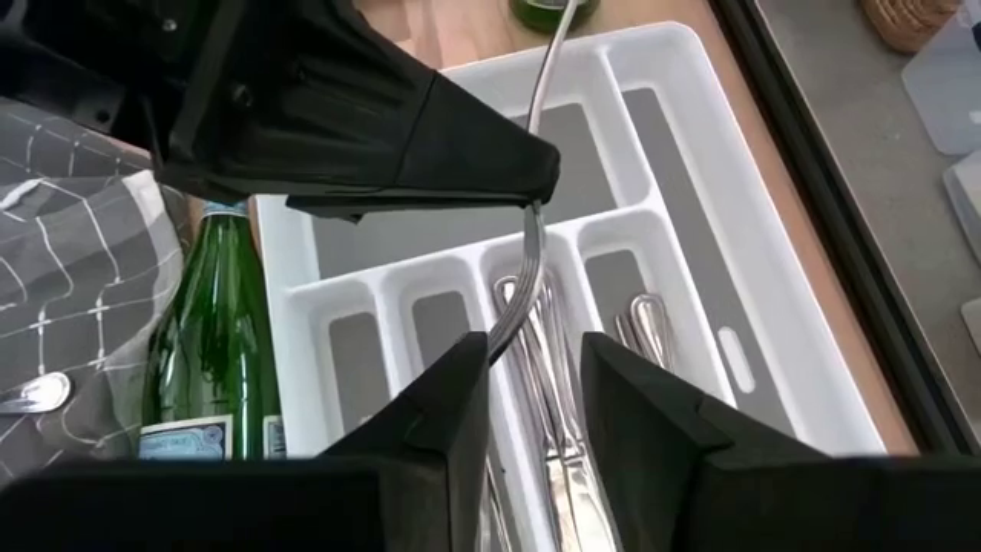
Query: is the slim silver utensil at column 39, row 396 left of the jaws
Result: Yes
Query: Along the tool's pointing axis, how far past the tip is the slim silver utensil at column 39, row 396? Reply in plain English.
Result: 5.8 inches from the fingertips.
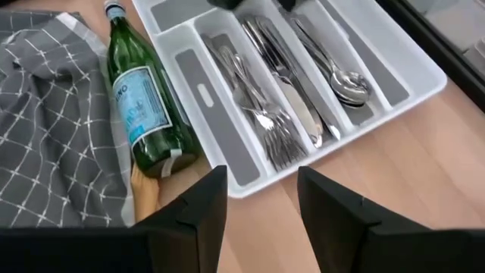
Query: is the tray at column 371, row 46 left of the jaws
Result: No
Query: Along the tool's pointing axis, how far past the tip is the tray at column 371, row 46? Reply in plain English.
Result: 11.8 inches from the fingertips.
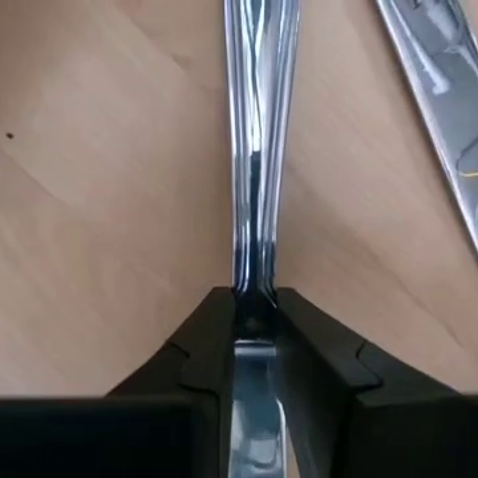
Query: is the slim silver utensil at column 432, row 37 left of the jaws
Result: No
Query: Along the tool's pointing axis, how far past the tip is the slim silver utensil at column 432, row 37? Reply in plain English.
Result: 1.2 inches from the fingertips.
